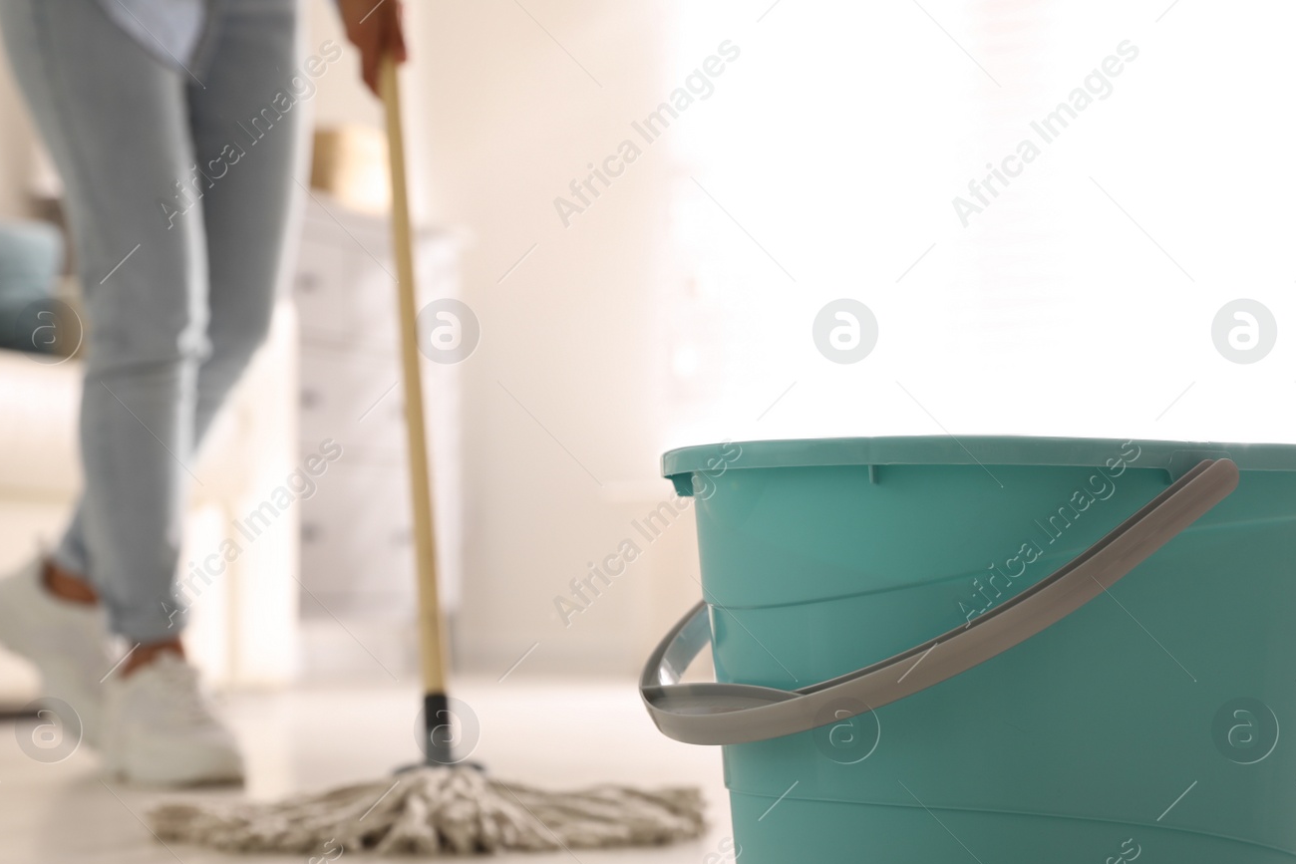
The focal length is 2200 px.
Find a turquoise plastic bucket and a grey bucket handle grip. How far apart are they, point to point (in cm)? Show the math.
Turquoise plastic bucket: pixel (1040, 736), depth ~ 112.2 cm
Grey bucket handle grip: pixel (923, 659), depth ~ 109.1 cm
Difference across the image ~ 7.6 cm
Depth difference = 112.2 - 109.1 = 3.1 cm
Distance = sqrt(difference across the image**2 + depth difference**2) = sqrt(7.6**2 + 3.1**2) = 8.2 cm
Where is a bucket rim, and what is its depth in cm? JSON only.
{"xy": [1019, 454], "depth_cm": 110.9}
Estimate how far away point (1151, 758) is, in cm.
113.8
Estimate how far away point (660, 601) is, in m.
3.732
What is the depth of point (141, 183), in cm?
184.4
